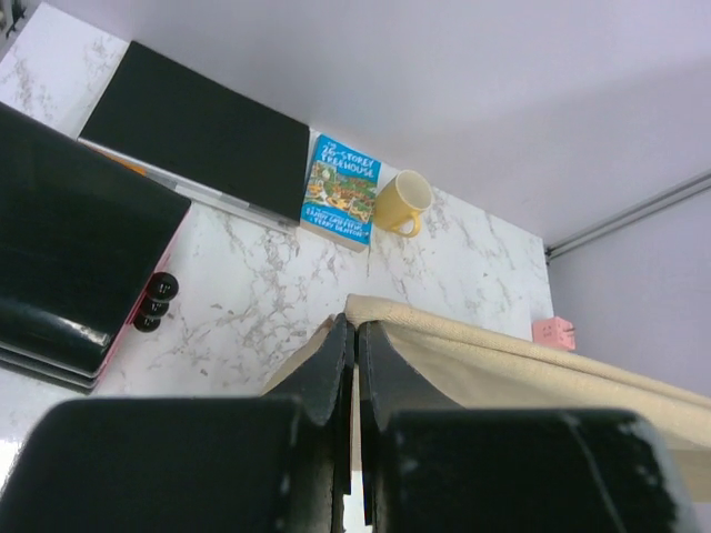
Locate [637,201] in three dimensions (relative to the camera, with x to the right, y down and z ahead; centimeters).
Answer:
(61.8, -14.9, 96.7)

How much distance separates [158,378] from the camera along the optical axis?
532 mm

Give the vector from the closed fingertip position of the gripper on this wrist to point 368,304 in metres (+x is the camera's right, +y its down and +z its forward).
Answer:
(0.004, -0.006, 0.003)

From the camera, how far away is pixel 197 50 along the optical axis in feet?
2.270

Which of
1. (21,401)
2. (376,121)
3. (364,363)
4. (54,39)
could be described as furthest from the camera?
(376,121)

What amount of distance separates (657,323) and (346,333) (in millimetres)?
988

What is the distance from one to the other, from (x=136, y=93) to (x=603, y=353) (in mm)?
1034

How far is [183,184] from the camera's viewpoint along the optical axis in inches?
24.26

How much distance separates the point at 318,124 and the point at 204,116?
0.215 m

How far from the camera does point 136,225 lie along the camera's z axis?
0.404 meters

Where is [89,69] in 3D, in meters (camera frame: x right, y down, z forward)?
(-0.399, -0.291, 0.630)

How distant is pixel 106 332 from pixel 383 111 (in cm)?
59.5

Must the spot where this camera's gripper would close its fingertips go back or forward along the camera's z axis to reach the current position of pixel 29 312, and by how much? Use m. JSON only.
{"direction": "forward", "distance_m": 0.191}

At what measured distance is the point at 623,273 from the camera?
98.0 centimetres

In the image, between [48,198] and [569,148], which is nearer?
[48,198]

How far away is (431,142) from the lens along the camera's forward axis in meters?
0.843

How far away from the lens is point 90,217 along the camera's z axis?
15.18 inches

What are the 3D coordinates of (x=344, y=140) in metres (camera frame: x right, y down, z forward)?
(-0.033, -0.250, 0.852)

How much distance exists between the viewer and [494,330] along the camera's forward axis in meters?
0.891

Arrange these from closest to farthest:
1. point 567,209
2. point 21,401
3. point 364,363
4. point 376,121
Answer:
1. point 364,363
2. point 21,401
3. point 376,121
4. point 567,209

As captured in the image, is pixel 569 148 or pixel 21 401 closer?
pixel 21 401

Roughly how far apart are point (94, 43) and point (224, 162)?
0.264 meters

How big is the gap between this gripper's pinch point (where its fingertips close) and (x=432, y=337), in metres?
0.034

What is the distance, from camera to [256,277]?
653mm

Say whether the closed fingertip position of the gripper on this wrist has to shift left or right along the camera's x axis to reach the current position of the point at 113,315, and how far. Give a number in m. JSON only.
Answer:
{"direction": "left", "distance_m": 0.209}

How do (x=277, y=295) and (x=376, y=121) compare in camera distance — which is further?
(x=376, y=121)

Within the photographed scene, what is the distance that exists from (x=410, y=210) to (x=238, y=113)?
1.092ft
